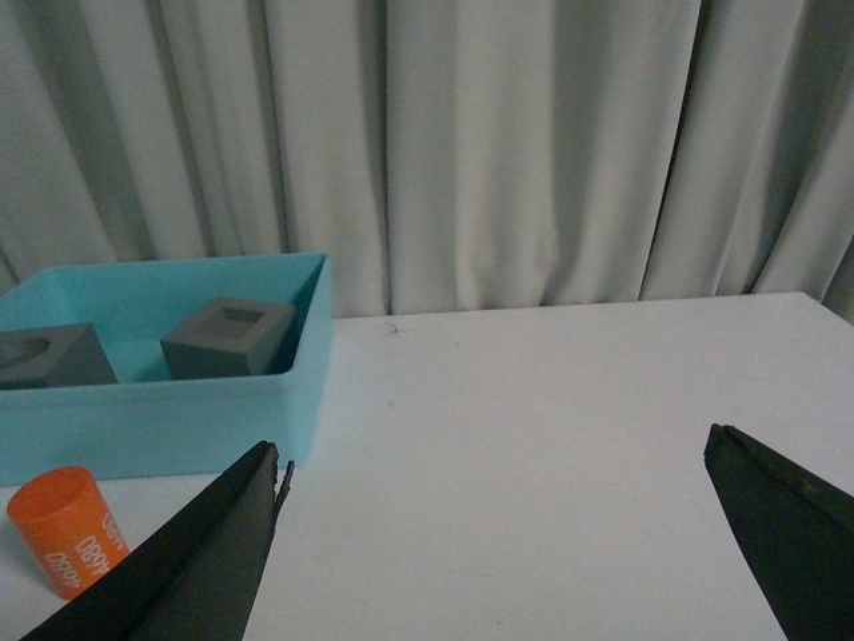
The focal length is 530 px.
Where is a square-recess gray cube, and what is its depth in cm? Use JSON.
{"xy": [235, 337], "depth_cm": 49.3}
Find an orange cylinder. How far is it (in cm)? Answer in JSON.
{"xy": [60, 514], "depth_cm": 32.7}
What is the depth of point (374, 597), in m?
0.361
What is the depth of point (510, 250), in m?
0.651
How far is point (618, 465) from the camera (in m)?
0.460
